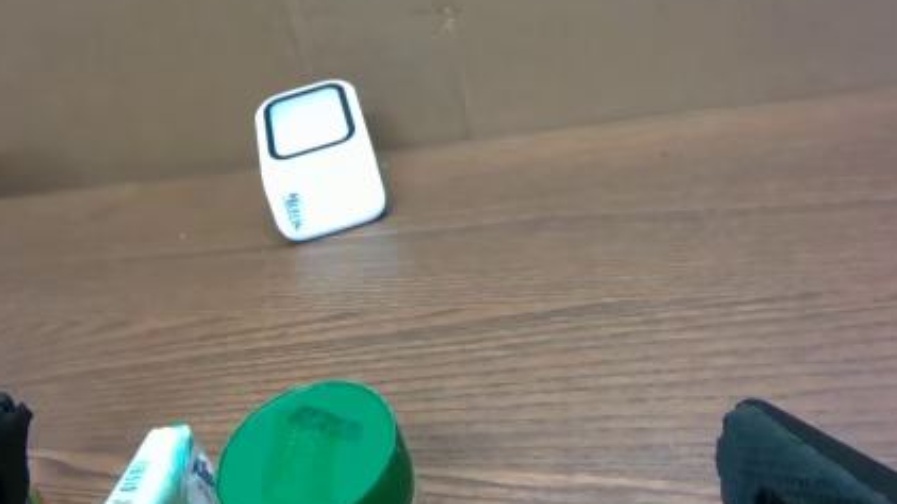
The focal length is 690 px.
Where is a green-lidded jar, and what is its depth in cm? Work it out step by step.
Position in the image: (319, 492)
Endpoints: (219, 473), (413, 473)
Size in pixels = 413 − 219 = 194 px
Physical size ≈ 6.6 cm
Depth = focal length × physical size / size in pixels = 690 × 6.6 / 194 = 23.5 cm
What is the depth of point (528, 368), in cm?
36.5
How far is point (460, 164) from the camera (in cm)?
61.4
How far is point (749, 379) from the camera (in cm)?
32.1
